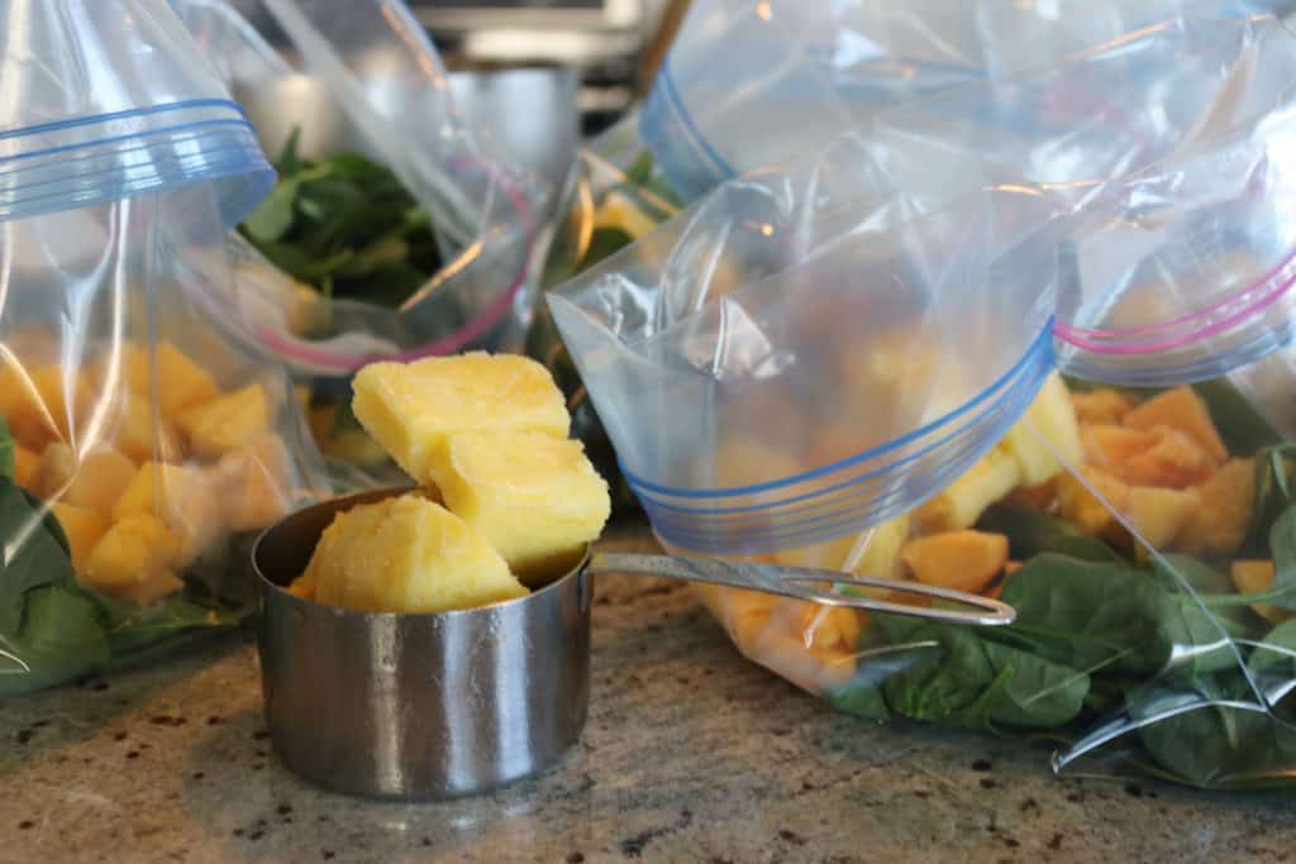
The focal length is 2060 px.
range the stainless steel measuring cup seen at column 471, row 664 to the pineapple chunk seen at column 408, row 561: 2.7 centimeters
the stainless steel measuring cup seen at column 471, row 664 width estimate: 7.0 centimeters
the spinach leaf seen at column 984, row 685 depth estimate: 49.3 centimeters
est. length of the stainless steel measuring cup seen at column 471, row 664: 16.9 centimeters
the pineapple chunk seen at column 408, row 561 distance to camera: 45.2 centimeters
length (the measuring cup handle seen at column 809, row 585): 9.8 centimeters
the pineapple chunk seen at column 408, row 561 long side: 4.7 centimeters
